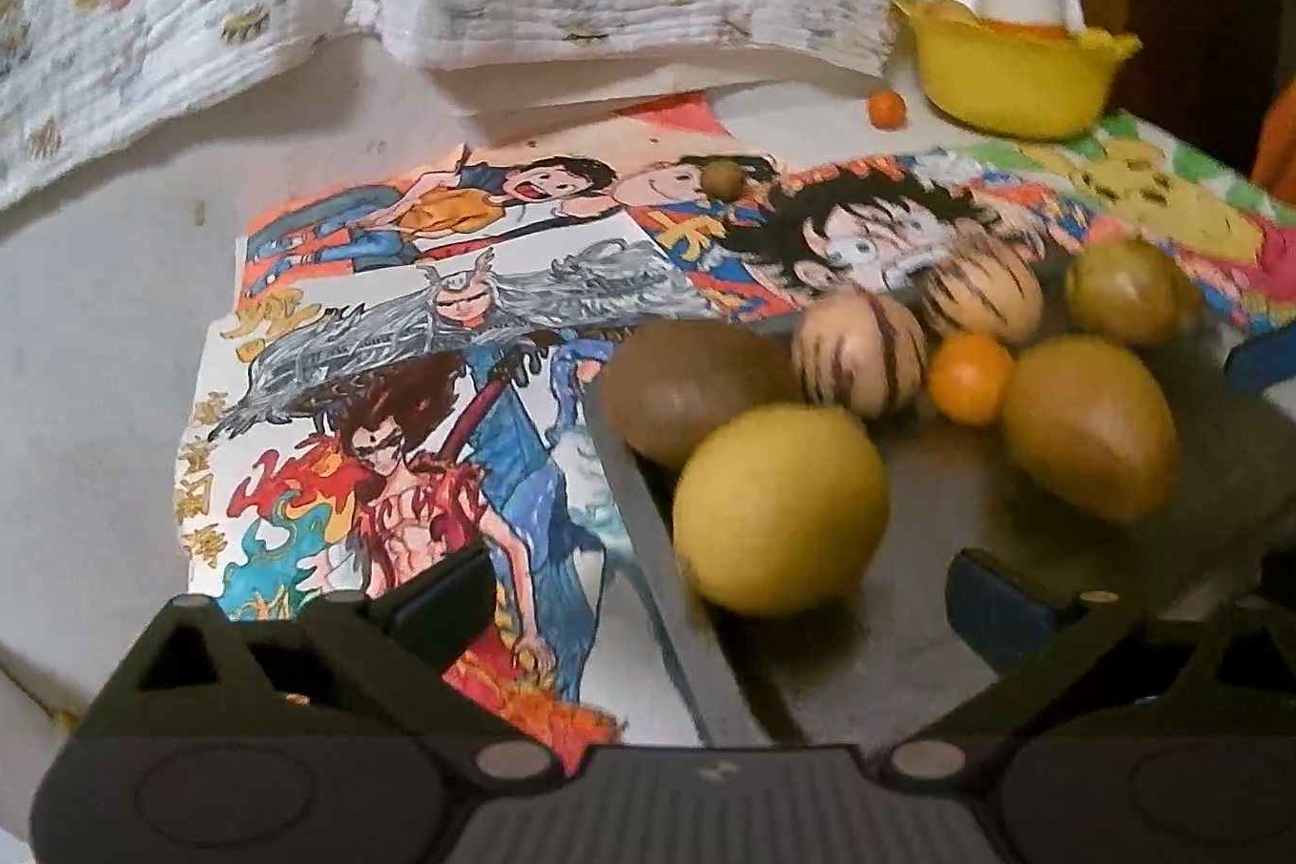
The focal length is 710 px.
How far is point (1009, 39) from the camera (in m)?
0.472
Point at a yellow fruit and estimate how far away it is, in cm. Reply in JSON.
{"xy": [780, 503], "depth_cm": 17.6}
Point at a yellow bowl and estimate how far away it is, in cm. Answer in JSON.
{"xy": [1018, 85], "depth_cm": 50.6}
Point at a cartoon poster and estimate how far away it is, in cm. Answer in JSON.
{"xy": [382, 425], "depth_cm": 25.4}
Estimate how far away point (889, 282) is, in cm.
36.0
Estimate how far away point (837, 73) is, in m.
0.615
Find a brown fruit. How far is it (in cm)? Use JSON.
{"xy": [1087, 421], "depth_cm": 20.0}
